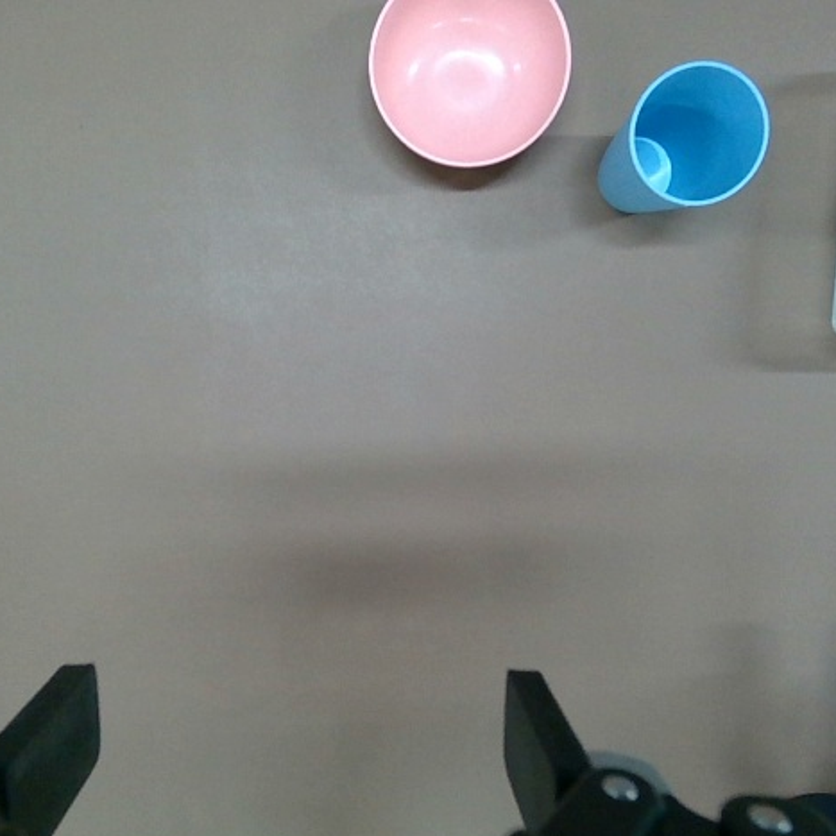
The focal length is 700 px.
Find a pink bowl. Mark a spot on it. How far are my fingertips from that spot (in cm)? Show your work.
Where the fingertips would meet: at (308, 684), depth ≈ 16.4 cm
Pink bowl: at (469, 76), depth ≈ 50.0 cm
Forward = object depth - fingertip depth = 50.0 - 16.4 = 33.6 cm
Right of the fingertips ≈ 9.5 cm
Down from the fingertips ≈ -31.9 cm
Distance = sqrt(forward^2 + right^2 + down^2) = sqrt(33.6^2 + 9.5^2 + (-31.9)^2) = 47.3 cm
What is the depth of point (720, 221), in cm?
51.9
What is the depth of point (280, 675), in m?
0.578
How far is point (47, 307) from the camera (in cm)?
54.6
